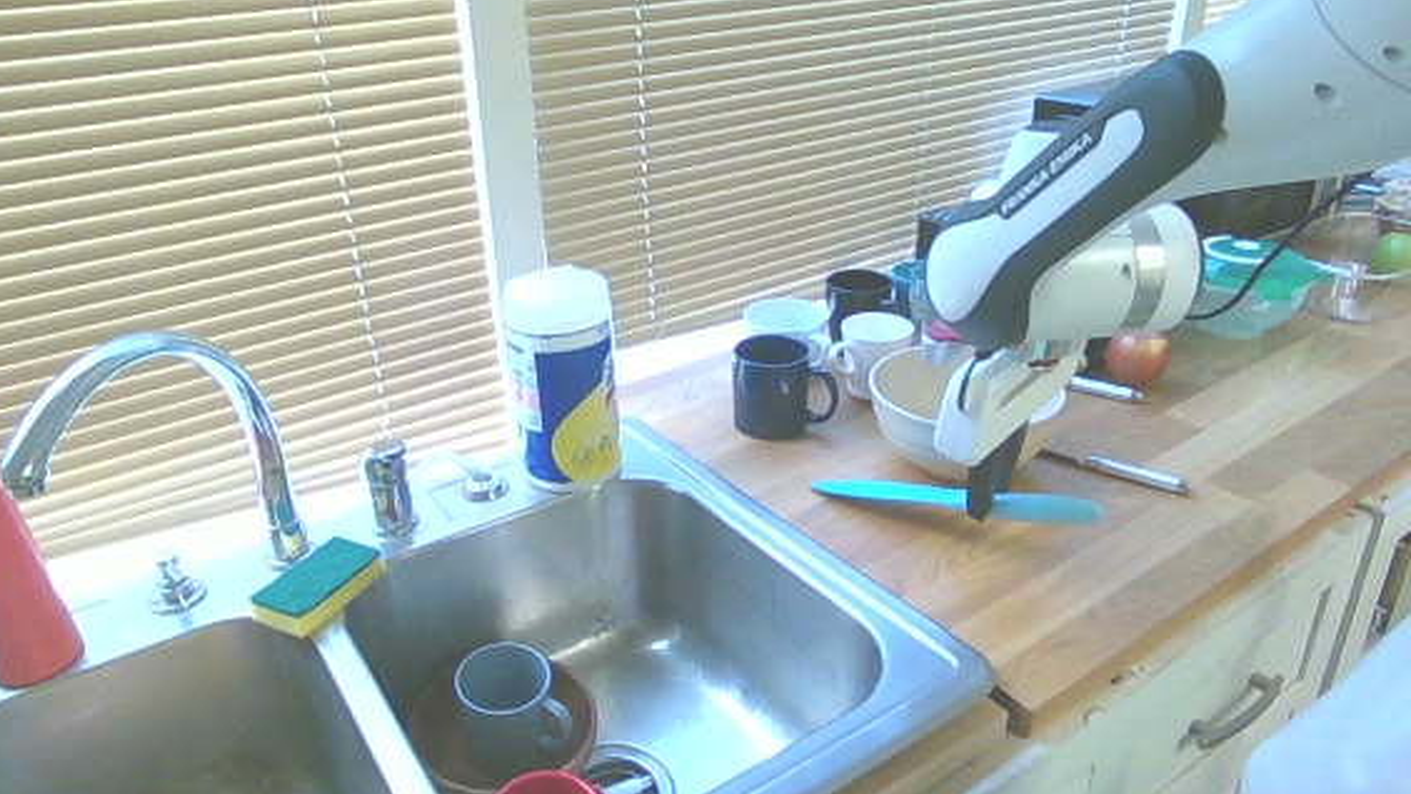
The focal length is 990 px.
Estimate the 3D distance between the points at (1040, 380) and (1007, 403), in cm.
5.7
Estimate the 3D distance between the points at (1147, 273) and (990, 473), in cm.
25.9
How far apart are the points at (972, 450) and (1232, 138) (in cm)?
33.4
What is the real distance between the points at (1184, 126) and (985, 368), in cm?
29.9
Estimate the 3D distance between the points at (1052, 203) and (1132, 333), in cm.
15.4
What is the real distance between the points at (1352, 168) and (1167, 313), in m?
0.178
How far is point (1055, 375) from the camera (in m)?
0.846
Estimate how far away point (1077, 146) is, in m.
0.554
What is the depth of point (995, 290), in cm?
62.5
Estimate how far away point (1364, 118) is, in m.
0.451
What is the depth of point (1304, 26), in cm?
45.3
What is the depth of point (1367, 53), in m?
0.430
